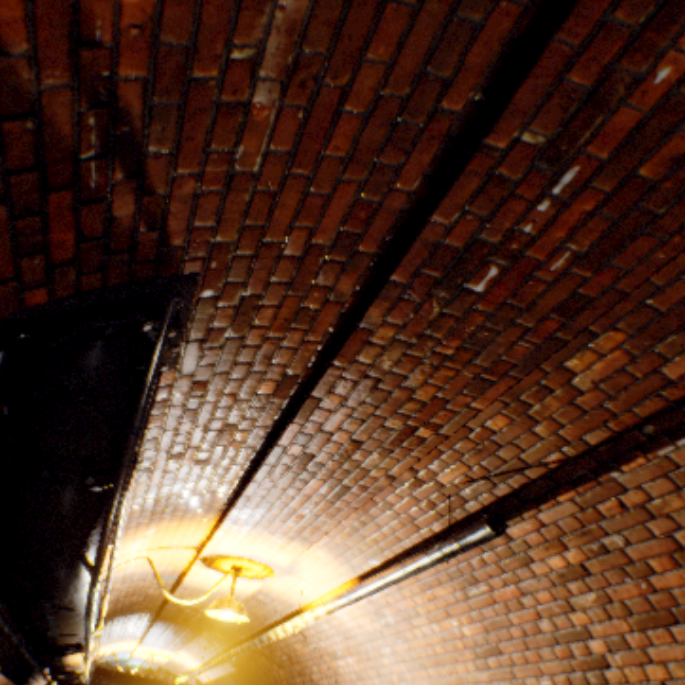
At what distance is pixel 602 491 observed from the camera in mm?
3203

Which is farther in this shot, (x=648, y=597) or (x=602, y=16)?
(x=648, y=597)

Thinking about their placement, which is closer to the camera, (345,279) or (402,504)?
(345,279)

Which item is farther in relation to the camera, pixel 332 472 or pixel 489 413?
pixel 332 472

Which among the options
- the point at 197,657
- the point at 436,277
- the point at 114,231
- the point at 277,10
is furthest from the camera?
the point at 197,657

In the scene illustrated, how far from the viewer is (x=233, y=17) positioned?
152 cm

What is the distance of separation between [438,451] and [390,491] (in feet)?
2.24

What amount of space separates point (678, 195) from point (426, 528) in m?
2.93

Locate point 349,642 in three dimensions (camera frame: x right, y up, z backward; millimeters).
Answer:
(71, -3318, -6302)

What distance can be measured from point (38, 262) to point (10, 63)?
645mm

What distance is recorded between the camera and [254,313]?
263cm

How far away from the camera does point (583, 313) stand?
2437mm

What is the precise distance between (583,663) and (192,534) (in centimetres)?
341

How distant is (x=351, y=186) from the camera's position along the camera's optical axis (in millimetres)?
2137

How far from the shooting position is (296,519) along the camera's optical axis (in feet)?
14.9

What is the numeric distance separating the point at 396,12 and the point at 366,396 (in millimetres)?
1767

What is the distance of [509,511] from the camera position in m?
3.70

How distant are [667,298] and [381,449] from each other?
1.64 m

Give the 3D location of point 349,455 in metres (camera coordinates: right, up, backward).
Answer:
(0.03, -0.69, -3.59)

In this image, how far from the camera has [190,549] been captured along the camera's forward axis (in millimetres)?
5880

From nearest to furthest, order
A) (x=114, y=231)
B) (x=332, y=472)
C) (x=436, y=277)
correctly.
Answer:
(x=114, y=231)
(x=436, y=277)
(x=332, y=472)

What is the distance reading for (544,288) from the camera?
235cm

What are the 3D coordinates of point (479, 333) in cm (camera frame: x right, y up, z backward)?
(56, 2, -259)
